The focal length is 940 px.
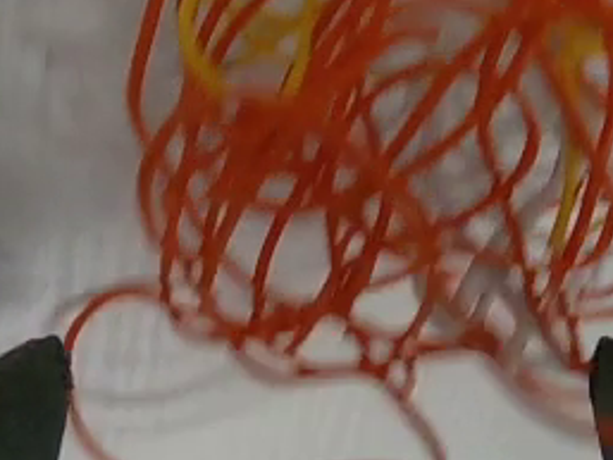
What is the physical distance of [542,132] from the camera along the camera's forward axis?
0.602ft

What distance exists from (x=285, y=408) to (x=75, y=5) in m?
0.092

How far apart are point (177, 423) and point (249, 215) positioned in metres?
0.044

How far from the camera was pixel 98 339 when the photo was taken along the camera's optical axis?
0.172m

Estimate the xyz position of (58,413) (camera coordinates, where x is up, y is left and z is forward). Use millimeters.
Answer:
(-28, 38, 145)

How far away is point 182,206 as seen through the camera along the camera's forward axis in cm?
16.7

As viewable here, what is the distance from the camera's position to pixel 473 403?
0.725 feet

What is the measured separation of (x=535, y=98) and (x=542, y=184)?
18 millimetres

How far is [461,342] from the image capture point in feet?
0.694

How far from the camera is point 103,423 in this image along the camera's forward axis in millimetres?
178

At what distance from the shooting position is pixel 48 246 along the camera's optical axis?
0.162m

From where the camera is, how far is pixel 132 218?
16.7cm

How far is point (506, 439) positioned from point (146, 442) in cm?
9.4

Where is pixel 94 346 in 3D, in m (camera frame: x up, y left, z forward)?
(-0.021, 0.039, 0.172)

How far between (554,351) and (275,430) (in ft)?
0.244

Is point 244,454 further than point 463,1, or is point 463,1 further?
point 244,454

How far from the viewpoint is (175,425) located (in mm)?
185

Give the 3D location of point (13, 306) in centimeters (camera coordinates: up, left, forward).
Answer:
(-1.3, 5.1, 16.3)

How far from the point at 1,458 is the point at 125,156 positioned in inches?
2.36
